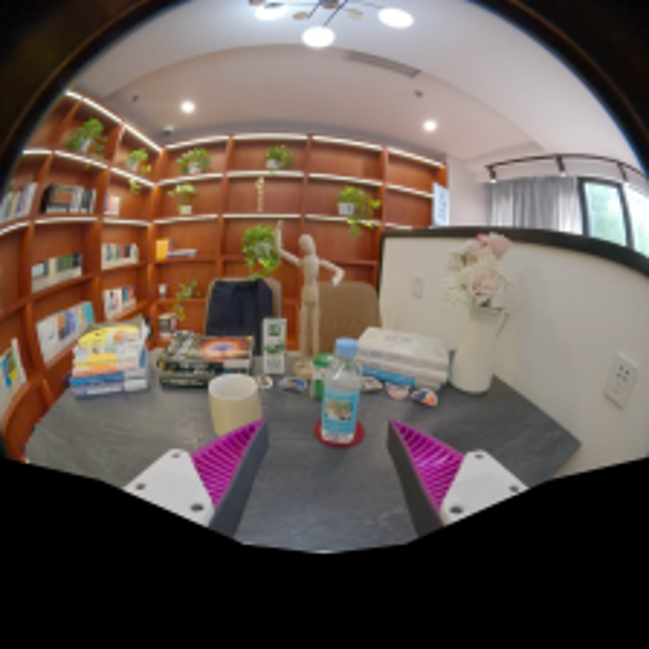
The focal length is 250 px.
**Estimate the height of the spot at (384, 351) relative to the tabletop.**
about 0.073 metres

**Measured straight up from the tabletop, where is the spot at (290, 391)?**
about 0.000 metres

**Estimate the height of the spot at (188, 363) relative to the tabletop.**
about 0.041 metres

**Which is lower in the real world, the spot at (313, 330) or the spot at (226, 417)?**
the spot at (226, 417)

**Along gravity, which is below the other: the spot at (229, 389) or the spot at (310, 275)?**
the spot at (229, 389)

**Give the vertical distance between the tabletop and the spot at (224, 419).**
about 0.046 metres

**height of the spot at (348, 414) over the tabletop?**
about 0.068 metres

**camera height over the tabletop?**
about 0.296 metres

